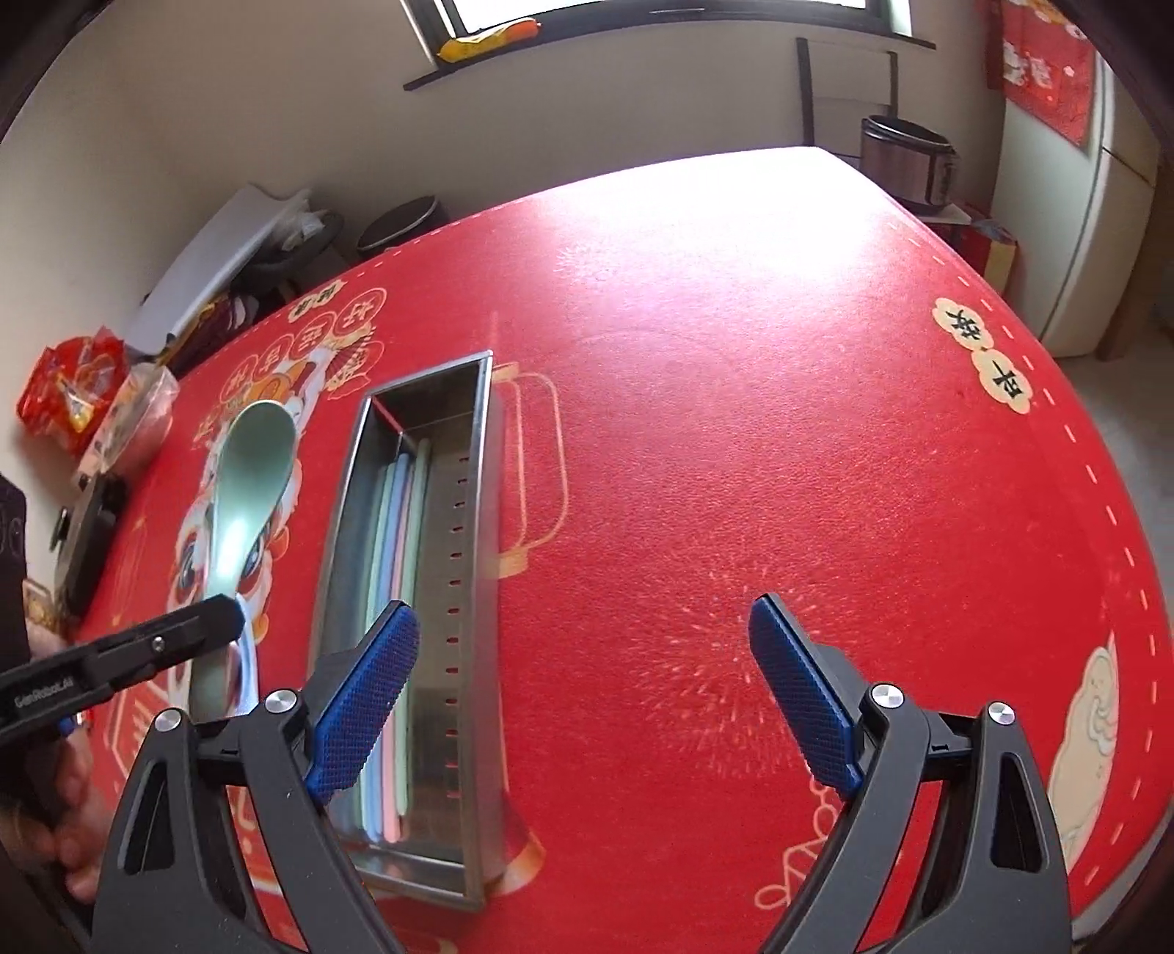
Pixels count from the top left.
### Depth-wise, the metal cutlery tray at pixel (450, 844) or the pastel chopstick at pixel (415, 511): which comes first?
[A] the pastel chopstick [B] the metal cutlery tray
[B]

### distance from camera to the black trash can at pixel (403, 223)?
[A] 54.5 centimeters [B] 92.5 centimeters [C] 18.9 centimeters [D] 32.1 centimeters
[B]

